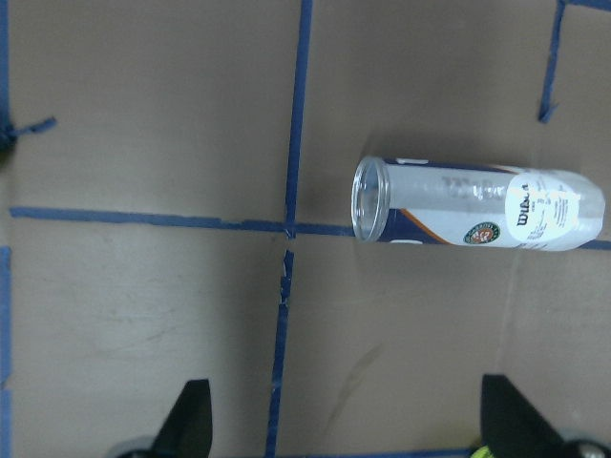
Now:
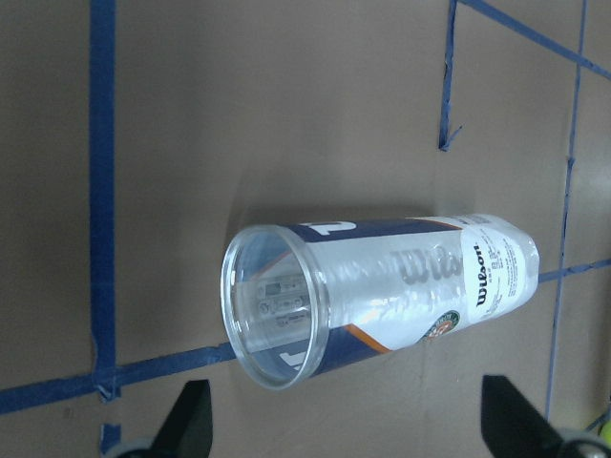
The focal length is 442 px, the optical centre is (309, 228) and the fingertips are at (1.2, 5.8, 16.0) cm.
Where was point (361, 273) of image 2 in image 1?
[416, 184]
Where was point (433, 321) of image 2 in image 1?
[473, 225]
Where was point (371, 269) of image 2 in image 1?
[424, 184]
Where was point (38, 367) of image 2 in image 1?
[261, 213]
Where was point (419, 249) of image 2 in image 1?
[468, 179]
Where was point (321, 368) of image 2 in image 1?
[387, 232]
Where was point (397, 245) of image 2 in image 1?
[450, 174]
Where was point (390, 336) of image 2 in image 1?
[436, 226]
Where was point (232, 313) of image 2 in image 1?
[356, 205]
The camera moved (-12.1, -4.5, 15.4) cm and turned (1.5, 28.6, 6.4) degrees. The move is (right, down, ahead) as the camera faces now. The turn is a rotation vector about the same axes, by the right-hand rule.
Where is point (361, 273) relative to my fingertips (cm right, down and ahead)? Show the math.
Match in image 1: (416, 184)
Lens distortion: small
With the camera's turn undone = (416, 184) rotated by (-1.5, -28.6, -6.4) degrees = (186, 196)
Disparity in x = 186 − 361 = -175 px
Pixels from centre = 186 − 309 = -123 px
Depth = (focal length × move right − pixels from centre × move ahead) / disparity = (442 × (-12.1) − (-123) × 15.4) / (-175) = (-5348.2 − (-1894.2)) / (-175) = -3454 / (-175) = 19.7 cm
Right of the camera = (x − centre x) × depth / focal length = (361 − 309) × 19.7 / 442 = 2.3 cm
Down from the camera = (y − centre y) × depth / focal length = (273 − 228) × 19.7 / 442 = 2.0 cm
From the fingertips = (right, down, depth) − fingertips = (2.3, 2.0, 19.7) − (1.2, 5.8, 16.0) = (1.1, -3.8, 3.7) cm
Between the fingers? no
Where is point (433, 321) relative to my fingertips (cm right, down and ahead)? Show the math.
Match in image 1: (473, 225)
Lens distortion: small
With the camera's turn undone = (473, 225) rotated by (-1.5, -28.6, -6.4) degrees = (245, 231)
Disparity in x = 245 − 433 = -188 px
Pixels from centre = 245 − 309 = -64 px
Depth = (focal length × move right − pixels from centre × move ahead) / disparity = (442 × (-12.1) − (-64) × 15.4) / (-188) = (-5348.2 − (-985.6)) / (-188) = -4362.6 / (-188) = 23.2 cm
Right of the camera = (x − centre x) × depth / focal length = (433 − 309) × 23.2 / 442 = 6.5 cm
Down from the camera = (y − centre y) × depth / focal length = (321 − 228) × 23.2 / 442 = 4.9 cm
From the fingertips = (right, down, depth) − fingertips = (6.5, 4.9, 23.2) − (1.2, 5.8, 16.0) = (5.3, -0.9, 7.2) cm
Between the fingers? no
